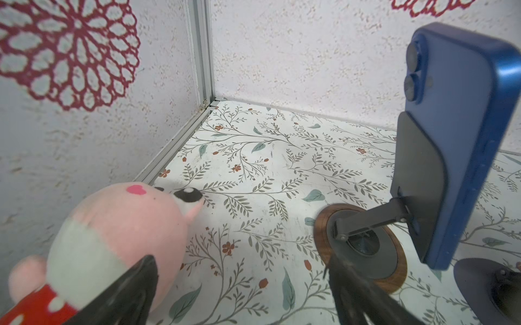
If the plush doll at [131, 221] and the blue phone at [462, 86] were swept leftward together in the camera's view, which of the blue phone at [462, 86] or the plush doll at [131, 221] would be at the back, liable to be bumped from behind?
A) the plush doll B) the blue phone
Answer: B) the blue phone
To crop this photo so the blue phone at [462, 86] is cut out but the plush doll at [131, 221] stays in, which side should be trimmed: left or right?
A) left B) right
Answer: B) right
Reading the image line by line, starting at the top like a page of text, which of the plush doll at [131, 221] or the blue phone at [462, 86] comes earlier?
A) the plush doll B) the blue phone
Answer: B) the blue phone
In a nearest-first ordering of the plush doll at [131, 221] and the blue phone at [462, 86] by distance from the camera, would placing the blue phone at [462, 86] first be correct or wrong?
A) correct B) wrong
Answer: A) correct
